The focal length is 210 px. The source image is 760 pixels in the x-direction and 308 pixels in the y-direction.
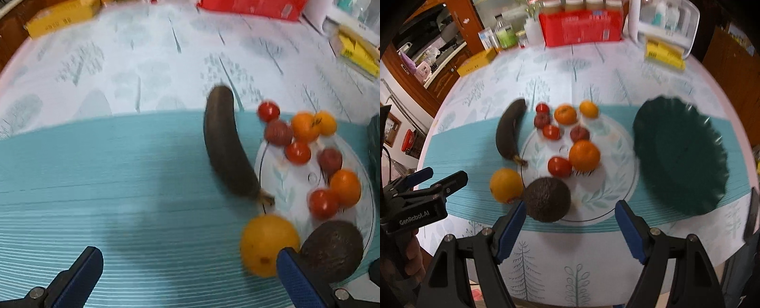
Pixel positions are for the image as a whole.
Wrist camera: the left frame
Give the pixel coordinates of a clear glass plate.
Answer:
(294, 180)

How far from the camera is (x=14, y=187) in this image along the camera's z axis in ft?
0.60

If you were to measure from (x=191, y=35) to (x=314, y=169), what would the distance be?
0.990ft

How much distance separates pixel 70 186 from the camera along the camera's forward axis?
19.1cm

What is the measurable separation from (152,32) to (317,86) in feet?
1.01

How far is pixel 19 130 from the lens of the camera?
0.738 feet

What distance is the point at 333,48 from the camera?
0.40m

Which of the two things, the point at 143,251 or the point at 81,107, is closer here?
the point at 143,251

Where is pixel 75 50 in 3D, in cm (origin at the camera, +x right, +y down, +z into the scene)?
(-20.8, -20.4, 31.5)

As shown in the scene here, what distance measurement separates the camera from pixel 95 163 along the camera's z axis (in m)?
0.20

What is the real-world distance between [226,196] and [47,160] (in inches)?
8.08

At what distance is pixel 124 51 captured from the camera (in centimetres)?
30.6

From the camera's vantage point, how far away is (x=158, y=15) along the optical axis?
389mm

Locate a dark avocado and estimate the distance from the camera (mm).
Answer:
[333,250], 134 mm

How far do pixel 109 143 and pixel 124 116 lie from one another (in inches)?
1.60

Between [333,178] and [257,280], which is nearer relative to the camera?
[257,280]

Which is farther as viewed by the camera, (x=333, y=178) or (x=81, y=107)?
(x=81, y=107)

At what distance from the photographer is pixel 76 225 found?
17.2 cm

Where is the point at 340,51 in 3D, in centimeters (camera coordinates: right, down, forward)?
(35.9, -27.2, 36.8)

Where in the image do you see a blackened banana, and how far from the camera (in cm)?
[228, 143], 18.9 cm
